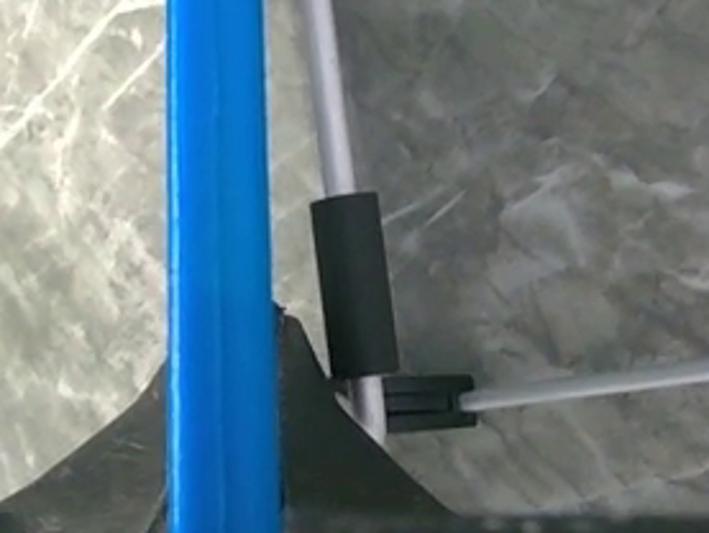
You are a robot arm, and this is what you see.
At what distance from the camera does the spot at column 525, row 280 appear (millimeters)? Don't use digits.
two hundred forty-five millimetres
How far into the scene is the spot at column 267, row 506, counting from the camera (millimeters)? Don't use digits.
sixty-four millimetres
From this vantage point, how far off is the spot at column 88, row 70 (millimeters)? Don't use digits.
three hundred seventy-six millimetres
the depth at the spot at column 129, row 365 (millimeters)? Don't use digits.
three hundred fifty-five millimetres
